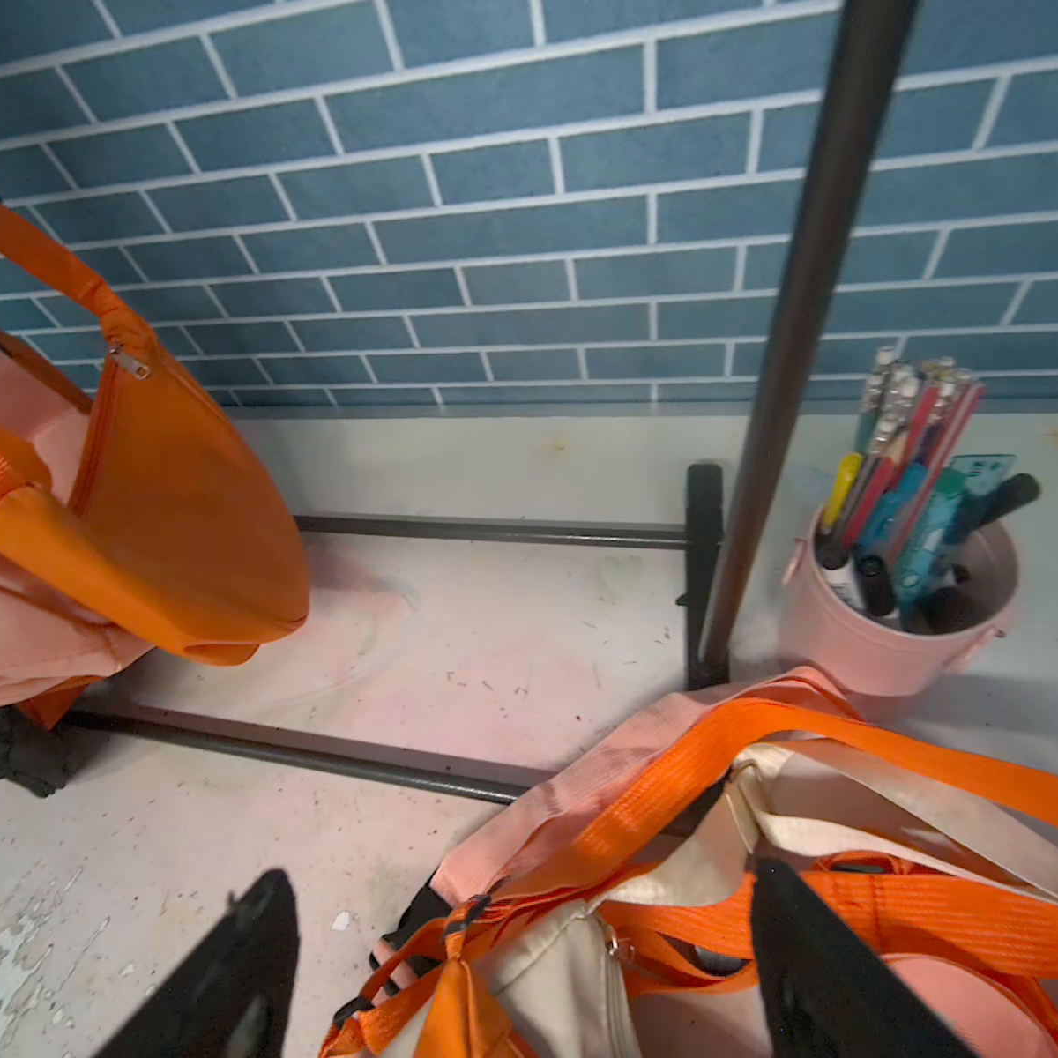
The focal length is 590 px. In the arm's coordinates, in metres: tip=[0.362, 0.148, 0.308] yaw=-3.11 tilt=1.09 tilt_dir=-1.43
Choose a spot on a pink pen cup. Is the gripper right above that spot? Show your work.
Pink pen cup: at (883, 663)
Going straight down, the gripper lands at: (603, 956)
Error right in the picture: about 0.154 m
Error up in the picture: about 0.121 m
Picture right, in the arm's axes = (cos(yaw), sin(yaw)) = (cos(-3.11), sin(-3.11)) = (-1.000, -0.032)
Picture up, in the arm's axes = (-sin(yaw), cos(yaw)) = (0.032, -1.000)
Move = error right * picture right + error up * picture up = 0.154 * (-1.000, -0.032) + 0.121 * (0.032, -1.000) = (-0.150, -0.126) m
Goal = tip + move = (0.362, 0.148) + (-0.150, -0.126) = (0.212, 0.022) m
Length of the move = sqrt((-0.150)^2 + (-0.126)^2) = 0.196 m
Lined up (within 0.02 m)? 0.196 >= 0.02, so no
